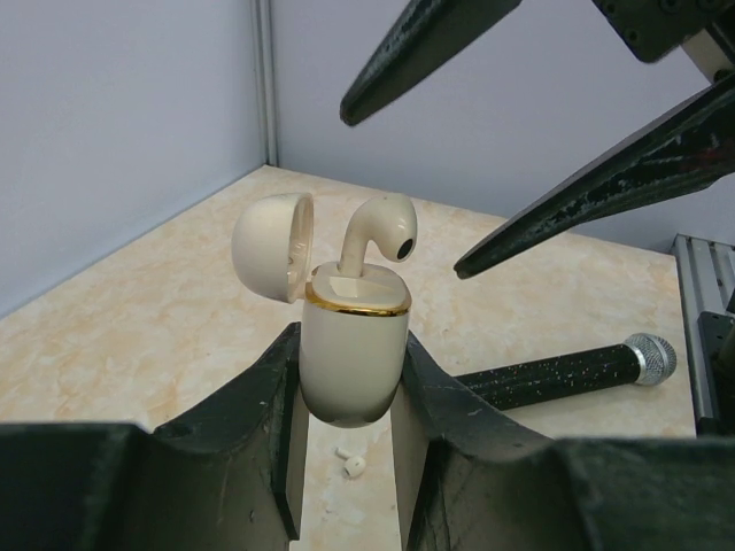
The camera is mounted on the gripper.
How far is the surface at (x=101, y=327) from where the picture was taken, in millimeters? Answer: about 539 millimeters
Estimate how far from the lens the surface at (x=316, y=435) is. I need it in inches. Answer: about 17.2 inches
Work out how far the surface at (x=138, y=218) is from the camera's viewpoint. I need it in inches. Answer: about 28.9 inches
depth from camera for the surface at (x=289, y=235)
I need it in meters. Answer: about 0.092 meters
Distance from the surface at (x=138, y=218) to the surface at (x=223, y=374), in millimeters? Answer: about 366 millimeters
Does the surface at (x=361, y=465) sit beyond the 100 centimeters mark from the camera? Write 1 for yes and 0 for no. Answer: 0
